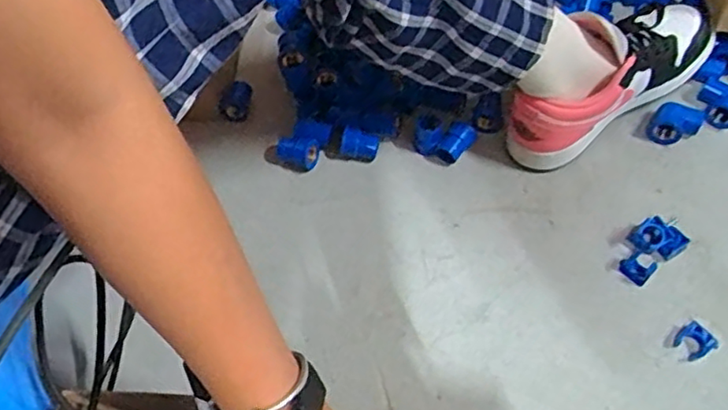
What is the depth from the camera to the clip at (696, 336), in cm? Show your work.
Opposite edges: (679, 328), (707, 354)
Actual span parallel to the image plane ≈ 3.3 cm
Span in the image = sqrt((707 - 679)^2 + (354 - 328)^2) = 38 px
Focal length ≈ 630 px
Depth = focal length * actual span / span in the image = 630 * 3.3 / 38 = 54.7 cm
